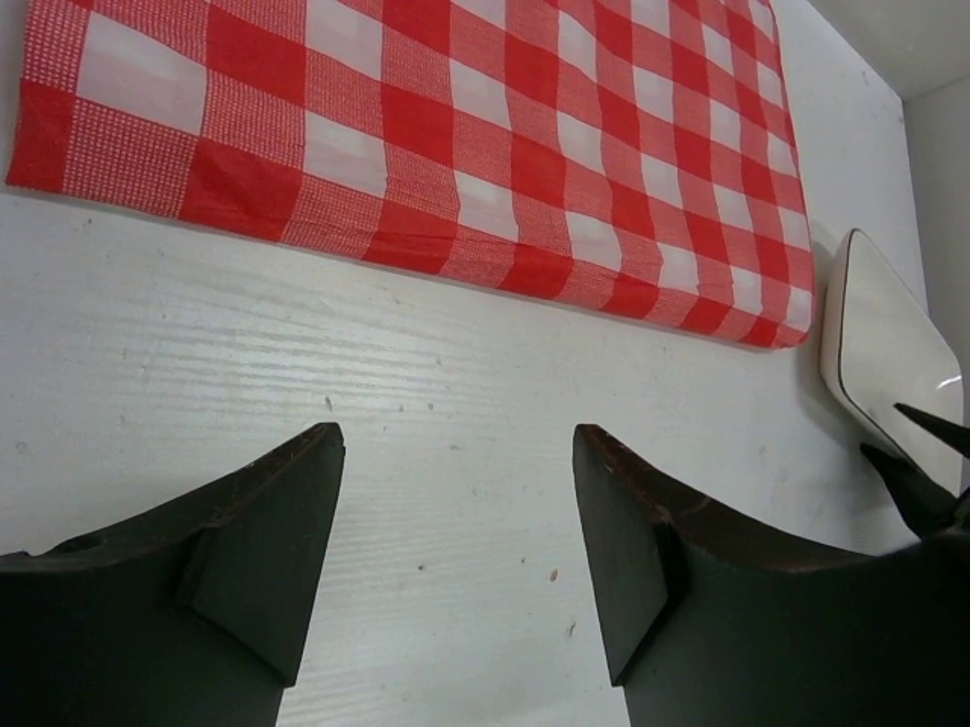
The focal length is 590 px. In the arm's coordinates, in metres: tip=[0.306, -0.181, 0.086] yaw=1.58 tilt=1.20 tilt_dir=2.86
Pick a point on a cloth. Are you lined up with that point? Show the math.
Cloth: at (455, 120)
Spot straight below the gripper: (338, 457)
Gap right in the picture: about 0.035 m
Gap up in the picture: about 0.141 m
Picture right, in the arm's axes = (cos(yaw), sin(yaw)) = (cos(1.58), sin(1.58)) = (-0.009, 1.000)
Picture up, in the arm's axes = (-sin(yaw), cos(yaw)) = (-1.000, -0.009)
Move = gap right * picture right + gap up * picture up = 0.035 * (-0.009, 1.000) + 0.141 * (-1.000, -0.009) = (-0.141, 0.034) m
Goal = tip + move = (0.306, -0.181) + (-0.141, 0.034) = (0.165, -0.147) m
Distance to move = sqrt((-0.141)^2 + 0.034^2) = 0.145 m
Lined up (within 0.02 m)? 0.145 >= 0.02, so no
